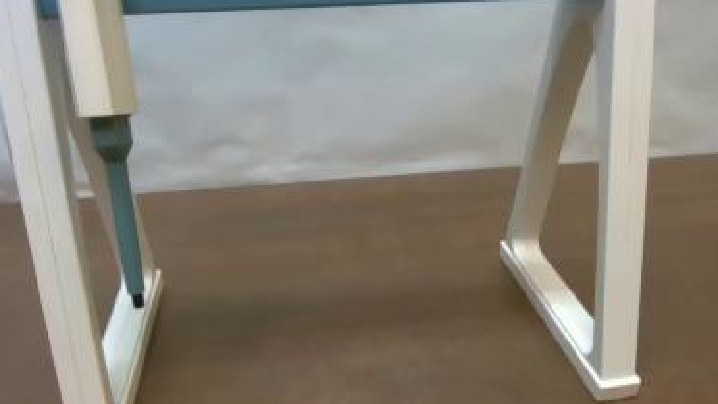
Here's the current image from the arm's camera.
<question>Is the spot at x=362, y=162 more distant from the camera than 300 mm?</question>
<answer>Yes</answer>
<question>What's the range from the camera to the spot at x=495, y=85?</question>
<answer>620 mm</answer>
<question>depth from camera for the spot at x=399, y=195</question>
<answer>591 mm</answer>
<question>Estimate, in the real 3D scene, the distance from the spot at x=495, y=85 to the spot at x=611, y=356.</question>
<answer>346 mm</answer>
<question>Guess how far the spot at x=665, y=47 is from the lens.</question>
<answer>630 mm</answer>
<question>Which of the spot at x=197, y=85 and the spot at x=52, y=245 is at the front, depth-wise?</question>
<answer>The spot at x=52, y=245</answer>
